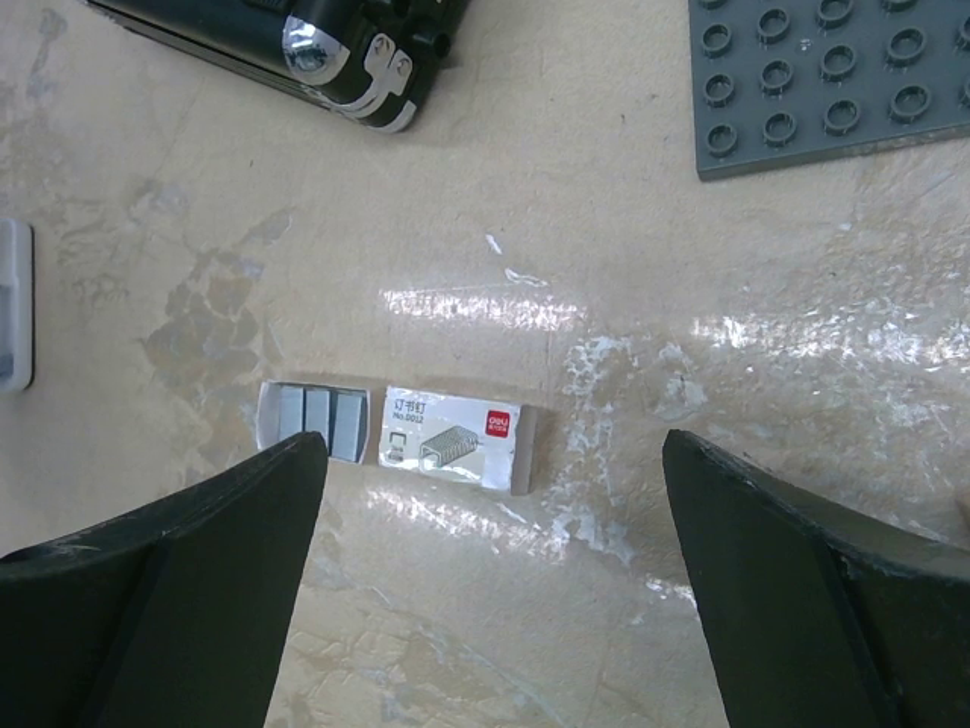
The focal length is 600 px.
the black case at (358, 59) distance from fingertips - 141 mm
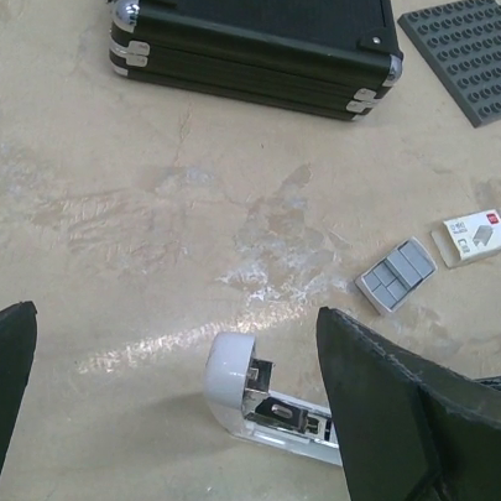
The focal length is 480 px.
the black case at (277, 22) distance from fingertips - 255 mm
